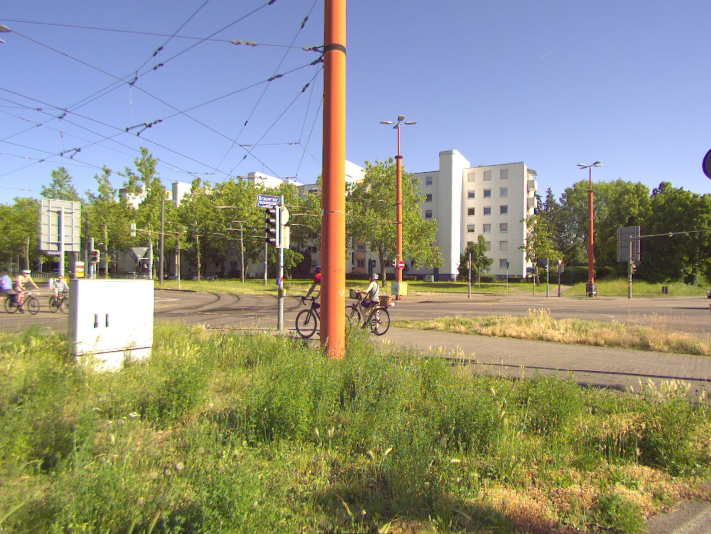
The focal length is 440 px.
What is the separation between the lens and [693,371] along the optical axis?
6.95 meters

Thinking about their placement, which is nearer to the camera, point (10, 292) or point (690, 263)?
point (10, 292)

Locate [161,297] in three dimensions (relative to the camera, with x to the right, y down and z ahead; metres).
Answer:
(-12.76, 1.95, 28.78)

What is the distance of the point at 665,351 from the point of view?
877 centimetres

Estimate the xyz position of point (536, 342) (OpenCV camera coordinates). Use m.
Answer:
(4.09, 1.63, 9.87)

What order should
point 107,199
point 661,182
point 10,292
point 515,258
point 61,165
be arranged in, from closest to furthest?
point 10,292
point 107,199
point 61,165
point 515,258
point 661,182

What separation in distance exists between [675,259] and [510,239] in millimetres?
21733

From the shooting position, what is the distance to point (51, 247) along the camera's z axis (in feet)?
94.9

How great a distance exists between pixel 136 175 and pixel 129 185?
4.82 feet

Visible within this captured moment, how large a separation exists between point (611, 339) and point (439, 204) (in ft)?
205

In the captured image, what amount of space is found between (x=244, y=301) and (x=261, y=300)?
1257 mm

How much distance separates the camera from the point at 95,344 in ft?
21.9

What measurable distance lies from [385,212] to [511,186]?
27.2m

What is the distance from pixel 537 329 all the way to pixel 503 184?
6398 centimetres

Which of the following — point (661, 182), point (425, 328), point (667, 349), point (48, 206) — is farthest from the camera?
point (661, 182)

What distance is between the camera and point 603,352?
8.69m

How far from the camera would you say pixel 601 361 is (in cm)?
785

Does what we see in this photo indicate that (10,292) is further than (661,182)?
No

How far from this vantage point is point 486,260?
59.6 meters

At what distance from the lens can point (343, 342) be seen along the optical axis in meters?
7.85

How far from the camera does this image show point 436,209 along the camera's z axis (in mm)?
75886

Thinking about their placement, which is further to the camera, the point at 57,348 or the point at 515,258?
the point at 515,258

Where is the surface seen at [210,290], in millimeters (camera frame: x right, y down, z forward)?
(-12403, 1912, 37432)
